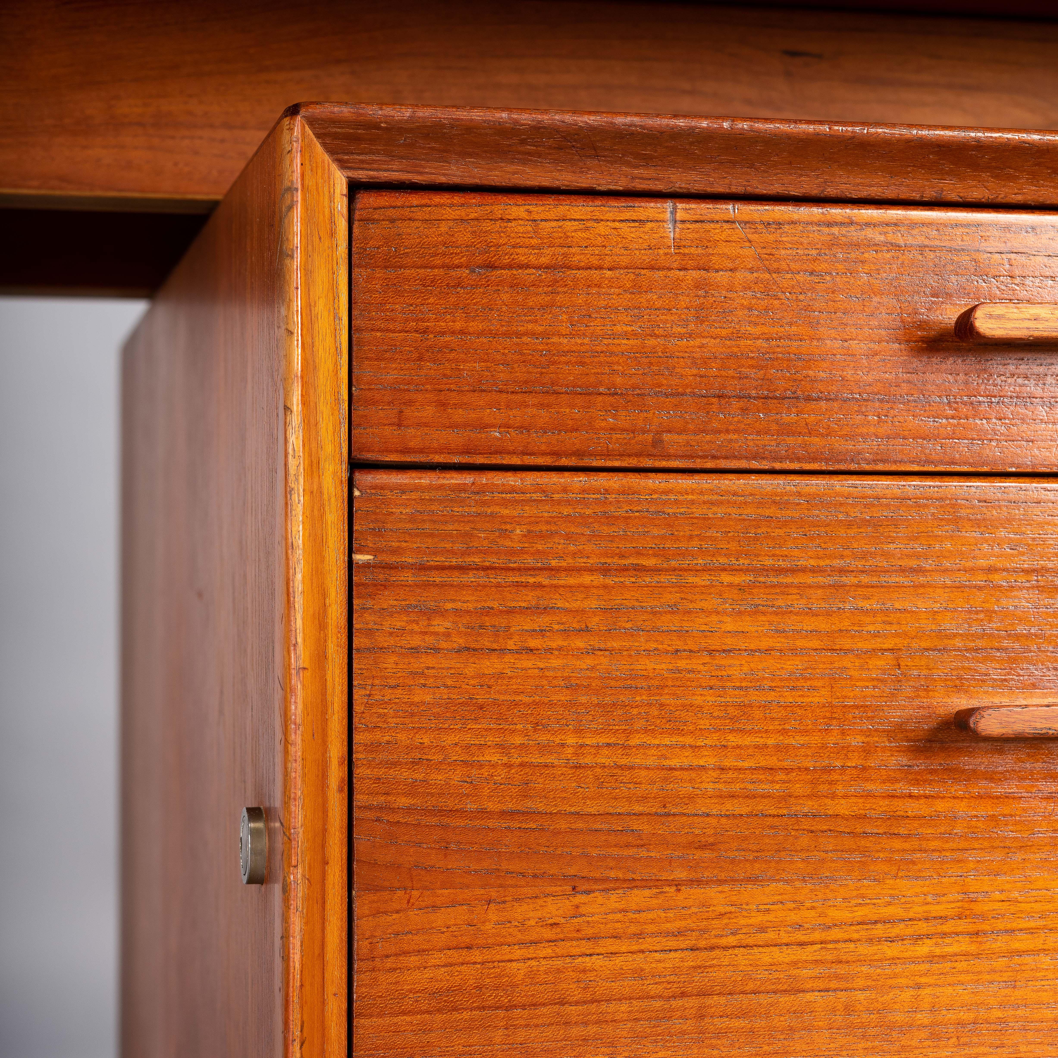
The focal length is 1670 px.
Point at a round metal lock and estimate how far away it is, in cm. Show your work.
Position in the image: (253, 847)
Endpoints: (253, 808), (253, 884)
Size in the image = 884 - 808 = 76 px
Real size ~ 1.9 cm
Distance = focal length * real size / size in the image = 1670 * 1.9 / 76 = 41.8 cm
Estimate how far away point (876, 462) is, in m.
0.43
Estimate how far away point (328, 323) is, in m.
0.41
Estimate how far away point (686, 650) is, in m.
0.42
